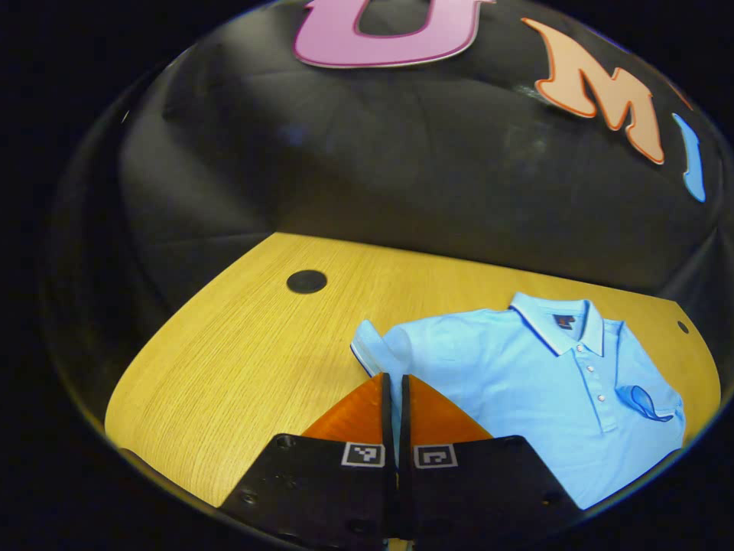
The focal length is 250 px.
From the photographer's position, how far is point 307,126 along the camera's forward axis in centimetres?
28.2

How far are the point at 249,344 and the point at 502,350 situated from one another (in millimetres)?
261

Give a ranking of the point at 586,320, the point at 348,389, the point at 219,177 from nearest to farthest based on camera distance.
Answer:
the point at 348,389 < the point at 586,320 < the point at 219,177

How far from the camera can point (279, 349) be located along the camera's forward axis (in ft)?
0.71

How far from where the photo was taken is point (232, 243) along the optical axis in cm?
41.5

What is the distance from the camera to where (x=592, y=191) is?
240mm

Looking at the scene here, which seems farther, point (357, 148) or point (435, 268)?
point (435, 268)

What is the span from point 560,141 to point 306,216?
0.42 m

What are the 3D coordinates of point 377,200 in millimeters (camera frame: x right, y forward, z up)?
(13, 345, 126)

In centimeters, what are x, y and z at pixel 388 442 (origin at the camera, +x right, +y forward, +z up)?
(0.6, 7.2, -7.1)

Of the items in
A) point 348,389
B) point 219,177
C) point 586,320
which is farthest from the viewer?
point 219,177

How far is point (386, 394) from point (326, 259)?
0.28 m

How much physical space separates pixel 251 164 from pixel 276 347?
317 millimetres

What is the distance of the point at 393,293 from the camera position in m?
0.30

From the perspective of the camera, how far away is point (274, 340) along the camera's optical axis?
0.742 ft

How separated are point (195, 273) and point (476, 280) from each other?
0.55m

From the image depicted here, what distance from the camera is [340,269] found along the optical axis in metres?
0.35

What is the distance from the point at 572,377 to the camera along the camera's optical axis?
0.554 feet

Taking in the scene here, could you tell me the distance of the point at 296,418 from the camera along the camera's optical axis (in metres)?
0.15

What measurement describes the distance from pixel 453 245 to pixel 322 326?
0.25 metres

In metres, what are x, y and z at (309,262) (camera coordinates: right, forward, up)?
(-0.087, 0.359, 0.023)

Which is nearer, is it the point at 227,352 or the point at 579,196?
the point at 227,352
